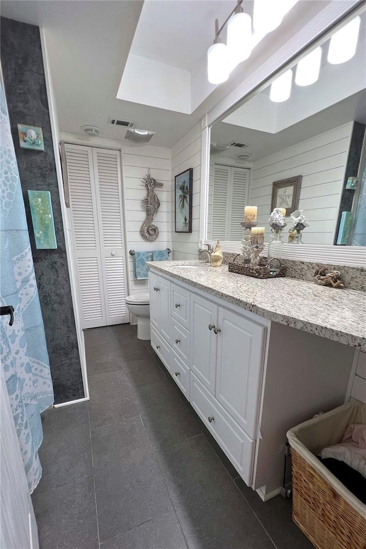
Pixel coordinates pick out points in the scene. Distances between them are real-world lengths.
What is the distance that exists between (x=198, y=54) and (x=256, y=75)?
0.54 meters

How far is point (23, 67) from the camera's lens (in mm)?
1104

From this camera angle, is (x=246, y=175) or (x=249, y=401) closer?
(x=249, y=401)

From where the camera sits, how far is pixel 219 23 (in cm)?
130

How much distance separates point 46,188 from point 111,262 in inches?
57.9

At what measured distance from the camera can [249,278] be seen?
1.25 m

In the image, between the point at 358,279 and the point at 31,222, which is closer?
the point at 358,279

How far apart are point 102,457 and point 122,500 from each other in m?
0.25

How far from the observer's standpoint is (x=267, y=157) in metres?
1.35

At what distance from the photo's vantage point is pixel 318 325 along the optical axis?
586mm

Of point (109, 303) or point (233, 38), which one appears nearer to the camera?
point (233, 38)

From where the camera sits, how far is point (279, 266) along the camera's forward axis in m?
1.29

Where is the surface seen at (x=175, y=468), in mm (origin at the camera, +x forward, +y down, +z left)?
(1104, 1000, 37)

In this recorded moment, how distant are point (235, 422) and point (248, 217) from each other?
1.20 metres

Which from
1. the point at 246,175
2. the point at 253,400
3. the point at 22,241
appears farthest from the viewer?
the point at 246,175

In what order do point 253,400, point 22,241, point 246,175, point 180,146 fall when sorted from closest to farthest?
point 253,400
point 22,241
point 246,175
point 180,146

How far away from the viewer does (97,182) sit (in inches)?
96.0

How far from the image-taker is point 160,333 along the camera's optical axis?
5.98 ft

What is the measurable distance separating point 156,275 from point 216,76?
4.50 ft

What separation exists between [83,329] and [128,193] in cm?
175

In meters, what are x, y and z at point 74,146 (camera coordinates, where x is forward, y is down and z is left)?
(2.30, -1.38, 1.17)

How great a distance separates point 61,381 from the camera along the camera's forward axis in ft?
4.95

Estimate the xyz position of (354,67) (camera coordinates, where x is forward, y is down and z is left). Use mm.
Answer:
(924, -897, -741)
